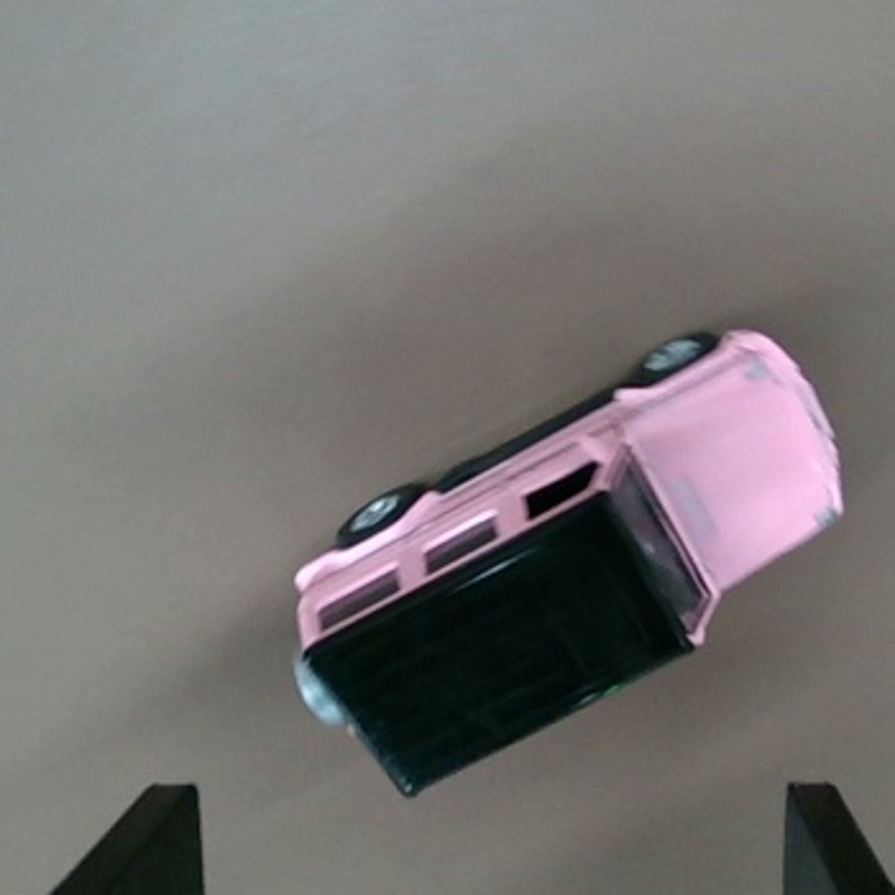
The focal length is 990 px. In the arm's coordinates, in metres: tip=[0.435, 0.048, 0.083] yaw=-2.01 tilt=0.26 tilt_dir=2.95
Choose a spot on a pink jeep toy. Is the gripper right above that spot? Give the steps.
Pink jeep toy: pixel (484, 599)
Going straight down, the gripper lands at: (493, 664)
Offset right in the image ≈ -0.001 m
Offset up in the image ≈ 0.015 m
Image right, in the arm's axes = (cos(yaw), sin(yaw)) = (cos(-2.01), sin(-2.01)) = (-0.425, -0.905)
Image up, in the arm's axes = (-sin(yaw), cos(yaw)) = (0.905, -0.425)
Move = offset right * image right + offset up * image up = -0.001 * (-0.425, -0.905) + 0.015 * (0.905, -0.425) = (0.014, -0.005) m
New position = tip + move = (0.435, 0.048) + (0.014, -0.005) = (0.449, 0.043) m
Length of the move = sqrt(0.014^2 + (-0.005)^2) = 0.015 m
Lined up (within 0.02 m)? 0.015 < 0.02, so yes
